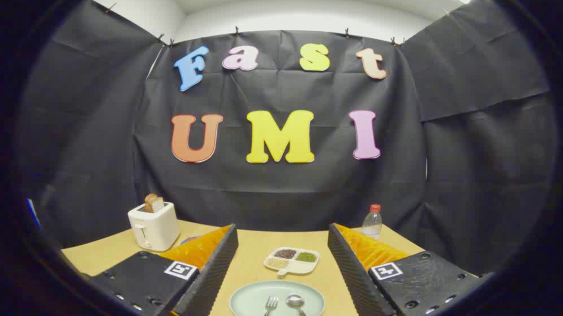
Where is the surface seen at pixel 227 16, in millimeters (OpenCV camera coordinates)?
(-504, -1400, 1044)

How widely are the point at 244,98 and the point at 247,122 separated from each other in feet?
0.54

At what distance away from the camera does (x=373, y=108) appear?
94.3 cm

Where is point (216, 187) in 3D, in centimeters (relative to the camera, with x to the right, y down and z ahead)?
(-34.9, 18.4, 92.7)

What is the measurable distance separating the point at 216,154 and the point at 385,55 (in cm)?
135.9

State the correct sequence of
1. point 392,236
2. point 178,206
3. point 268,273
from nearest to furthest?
point 268,273, point 392,236, point 178,206

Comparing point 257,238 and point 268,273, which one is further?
point 257,238

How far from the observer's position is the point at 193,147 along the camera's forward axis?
933mm

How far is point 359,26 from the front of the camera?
3.234 ft

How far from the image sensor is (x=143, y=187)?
874 millimetres

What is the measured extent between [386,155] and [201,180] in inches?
41.51

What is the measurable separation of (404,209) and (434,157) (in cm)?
40.3

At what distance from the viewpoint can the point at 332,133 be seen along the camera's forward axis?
95.5cm

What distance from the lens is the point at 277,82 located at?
37.87 inches

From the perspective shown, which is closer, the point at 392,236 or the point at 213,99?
the point at 392,236

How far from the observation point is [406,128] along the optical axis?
0.90 m

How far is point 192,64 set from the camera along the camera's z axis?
3.102 feet

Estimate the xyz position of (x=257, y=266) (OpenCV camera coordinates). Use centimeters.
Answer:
(-7.8, 39.2, 47.0)

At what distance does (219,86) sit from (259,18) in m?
0.81

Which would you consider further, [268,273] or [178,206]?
[178,206]

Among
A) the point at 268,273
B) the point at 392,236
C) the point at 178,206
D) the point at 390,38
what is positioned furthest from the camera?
the point at 390,38

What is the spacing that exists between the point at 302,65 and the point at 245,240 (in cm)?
111.1

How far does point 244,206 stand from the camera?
92.5 cm
